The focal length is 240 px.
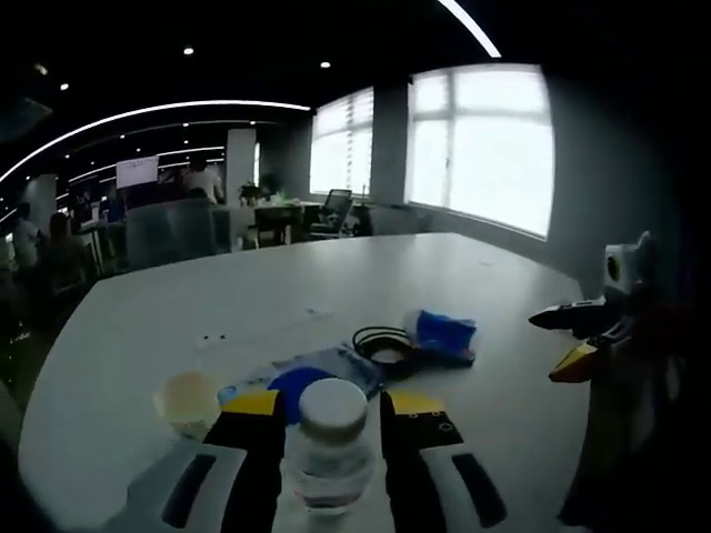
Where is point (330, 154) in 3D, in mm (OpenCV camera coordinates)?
(-275, -2348, 3930)

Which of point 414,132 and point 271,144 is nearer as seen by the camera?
point 414,132

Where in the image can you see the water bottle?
(330,445)

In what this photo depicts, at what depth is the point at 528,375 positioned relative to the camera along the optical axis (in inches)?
11.99

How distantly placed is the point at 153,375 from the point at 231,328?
0.20m

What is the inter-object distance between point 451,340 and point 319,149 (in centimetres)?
473.4

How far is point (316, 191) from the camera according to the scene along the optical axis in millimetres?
4531

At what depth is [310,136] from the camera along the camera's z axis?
14.037ft

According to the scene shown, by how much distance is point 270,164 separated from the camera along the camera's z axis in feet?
18.15

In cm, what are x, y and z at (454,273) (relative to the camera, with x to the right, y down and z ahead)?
(37.6, -2.6, 74.8)

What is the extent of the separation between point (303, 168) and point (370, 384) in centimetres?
518.8

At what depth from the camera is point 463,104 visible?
175.4cm

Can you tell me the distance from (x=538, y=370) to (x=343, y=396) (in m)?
0.44

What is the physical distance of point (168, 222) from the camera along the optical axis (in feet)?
2.76

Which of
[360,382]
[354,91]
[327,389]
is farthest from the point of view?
[354,91]

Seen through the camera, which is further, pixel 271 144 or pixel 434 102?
pixel 271 144

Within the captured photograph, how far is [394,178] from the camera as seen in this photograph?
2.86 m

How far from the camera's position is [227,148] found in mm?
4418
